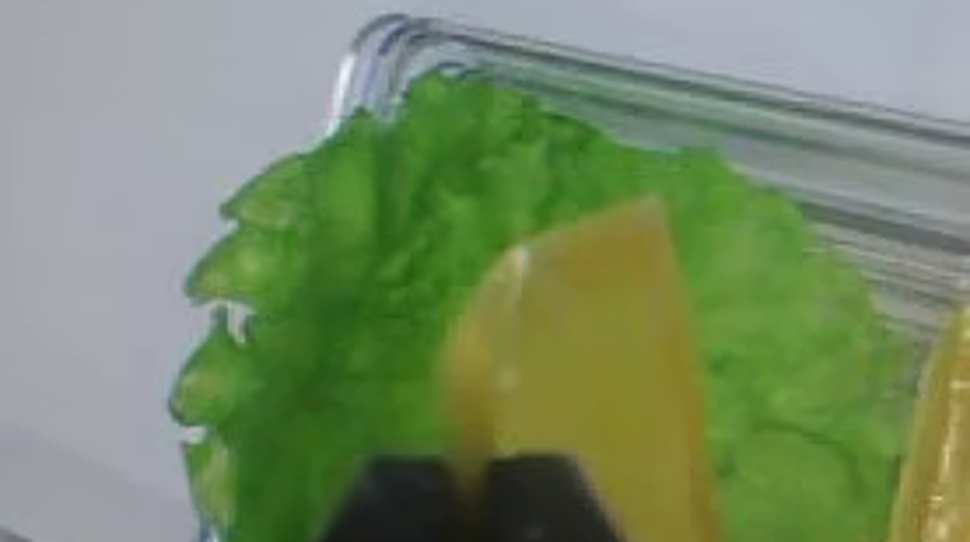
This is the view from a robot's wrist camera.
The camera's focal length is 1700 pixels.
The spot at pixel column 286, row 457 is 0.079 metres above the work surface.
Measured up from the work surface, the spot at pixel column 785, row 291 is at 0.035 metres.
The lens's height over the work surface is 0.317 metres.
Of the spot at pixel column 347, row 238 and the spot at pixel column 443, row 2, the spot at pixel column 443, row 2 is lower.
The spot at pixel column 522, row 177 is 0.049 metres above the work surface.
